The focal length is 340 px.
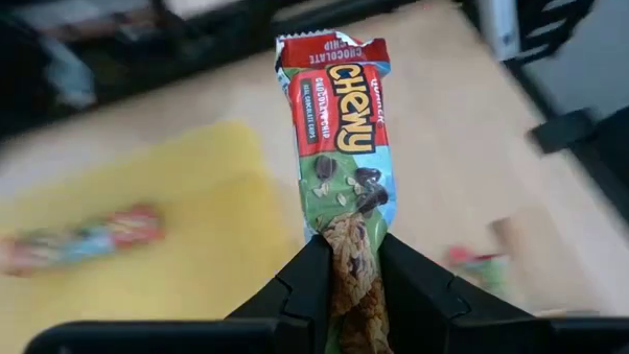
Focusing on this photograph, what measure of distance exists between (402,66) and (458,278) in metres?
0.275

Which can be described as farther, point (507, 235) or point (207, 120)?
point (207, 120)

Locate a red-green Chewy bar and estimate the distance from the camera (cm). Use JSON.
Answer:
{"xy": [342, 150], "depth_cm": 9.7}

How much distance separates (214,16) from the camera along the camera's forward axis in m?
0.338

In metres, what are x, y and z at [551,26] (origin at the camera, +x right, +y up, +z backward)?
(0.213, 0.136, -0.303)

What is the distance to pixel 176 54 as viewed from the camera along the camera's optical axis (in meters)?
0.333

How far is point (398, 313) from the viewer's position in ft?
0.265

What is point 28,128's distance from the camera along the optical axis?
0.341 meters

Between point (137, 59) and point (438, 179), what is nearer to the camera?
point (438, 179)

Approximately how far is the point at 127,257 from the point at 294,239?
138mm

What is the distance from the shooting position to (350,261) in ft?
0.286

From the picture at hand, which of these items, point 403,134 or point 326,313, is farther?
point 403,134

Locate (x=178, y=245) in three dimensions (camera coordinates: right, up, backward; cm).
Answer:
(-11.0, -5.6, -27.1)

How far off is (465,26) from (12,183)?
45.5cm

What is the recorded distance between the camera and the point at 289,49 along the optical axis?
0.370ft

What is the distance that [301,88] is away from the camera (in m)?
0.107

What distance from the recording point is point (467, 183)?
260mm

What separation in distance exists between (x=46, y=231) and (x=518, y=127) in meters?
0.402

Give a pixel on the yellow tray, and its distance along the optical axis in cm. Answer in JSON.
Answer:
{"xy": [160, 234], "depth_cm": 27.5}
